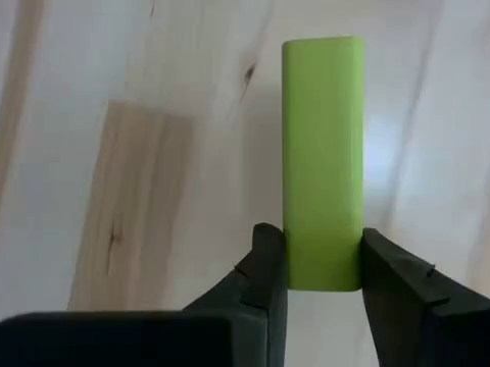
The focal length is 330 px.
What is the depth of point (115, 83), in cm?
14.2
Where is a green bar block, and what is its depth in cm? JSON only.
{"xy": [323, 60], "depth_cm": 9.4}
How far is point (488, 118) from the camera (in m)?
0.15
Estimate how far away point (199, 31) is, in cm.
14.4
